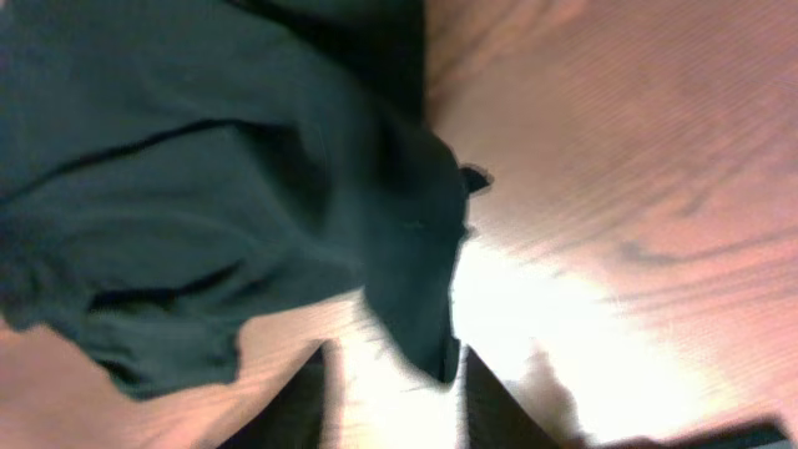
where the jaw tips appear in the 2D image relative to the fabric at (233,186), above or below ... below
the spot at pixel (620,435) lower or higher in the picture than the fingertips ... lower
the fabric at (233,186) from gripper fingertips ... 316 mm
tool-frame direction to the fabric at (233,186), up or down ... down
